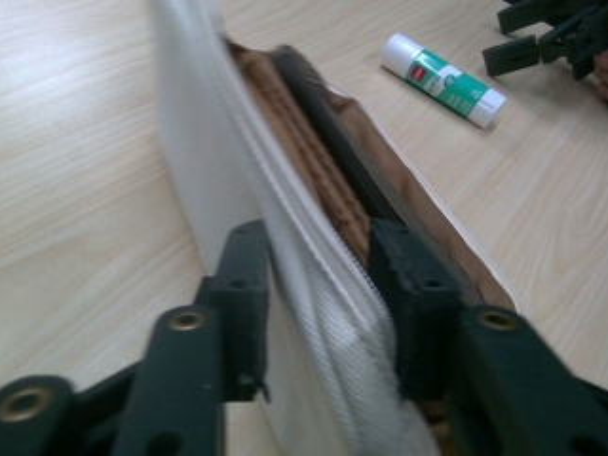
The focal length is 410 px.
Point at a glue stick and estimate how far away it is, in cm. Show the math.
Location: (409, 61)
Edges: (387, 47), (495, 113)
Apparent size = sqrt((495 - 387)^2 + (113 - 47)^2) = 127 px
True size ≈ 9.4 cm
Depth = focal length * true size / apparent size = 410 * 9.4 / 127 = 30.3 cm
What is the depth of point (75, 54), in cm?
27.0
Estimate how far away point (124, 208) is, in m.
0.21
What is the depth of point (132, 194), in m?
0.22
